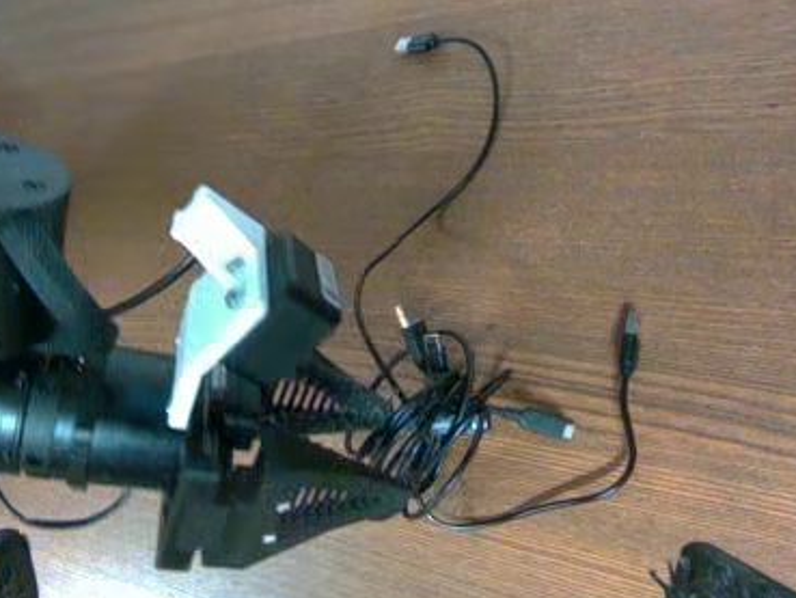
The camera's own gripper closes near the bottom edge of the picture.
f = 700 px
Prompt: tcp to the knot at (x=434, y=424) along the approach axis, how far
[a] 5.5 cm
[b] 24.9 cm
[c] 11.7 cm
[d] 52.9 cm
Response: b

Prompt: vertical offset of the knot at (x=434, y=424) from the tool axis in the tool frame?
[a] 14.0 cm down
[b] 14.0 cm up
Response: a

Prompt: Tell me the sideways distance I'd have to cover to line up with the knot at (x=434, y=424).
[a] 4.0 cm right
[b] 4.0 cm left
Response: a

